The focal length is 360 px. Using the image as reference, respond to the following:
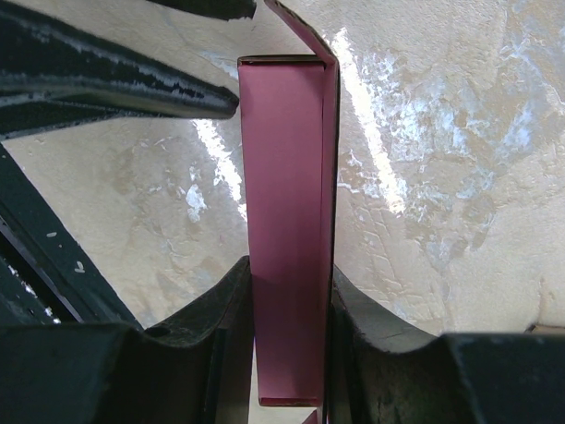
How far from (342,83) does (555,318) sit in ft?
0.662

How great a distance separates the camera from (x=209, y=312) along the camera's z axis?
8.5 centimetres

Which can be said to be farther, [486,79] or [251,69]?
[486,79]

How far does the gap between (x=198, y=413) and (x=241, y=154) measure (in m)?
0.141

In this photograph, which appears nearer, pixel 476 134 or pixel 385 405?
pixel 385 405

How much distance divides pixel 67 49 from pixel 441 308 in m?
0.227

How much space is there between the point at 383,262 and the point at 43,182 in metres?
0.190

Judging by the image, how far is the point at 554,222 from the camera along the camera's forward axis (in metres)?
0.200

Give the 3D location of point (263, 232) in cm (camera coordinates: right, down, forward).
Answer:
(-0.6, 0.6, 11.5)

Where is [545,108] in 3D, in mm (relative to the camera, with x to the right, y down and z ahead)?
(131, -51, 176)

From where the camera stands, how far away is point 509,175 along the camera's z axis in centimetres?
18.9

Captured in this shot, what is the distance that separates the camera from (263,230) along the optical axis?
0.377 ft

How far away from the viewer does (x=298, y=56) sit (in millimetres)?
97

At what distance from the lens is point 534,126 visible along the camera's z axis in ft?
0.590

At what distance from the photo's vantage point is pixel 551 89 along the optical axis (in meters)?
0.173

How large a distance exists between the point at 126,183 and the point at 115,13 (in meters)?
0.079

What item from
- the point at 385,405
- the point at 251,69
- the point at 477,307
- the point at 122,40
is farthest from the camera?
the point at 477,307

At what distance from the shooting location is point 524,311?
0.223m

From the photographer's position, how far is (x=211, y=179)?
191 millimetres

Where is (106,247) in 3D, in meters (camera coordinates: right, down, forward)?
(-0.099, 0.020, 0.205)

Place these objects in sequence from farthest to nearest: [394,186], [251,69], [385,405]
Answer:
[394,186] > [251,69] > [385,405]

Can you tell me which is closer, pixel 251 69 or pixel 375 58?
pixel 251 69

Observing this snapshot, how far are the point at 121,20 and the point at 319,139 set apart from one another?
4.74 inches
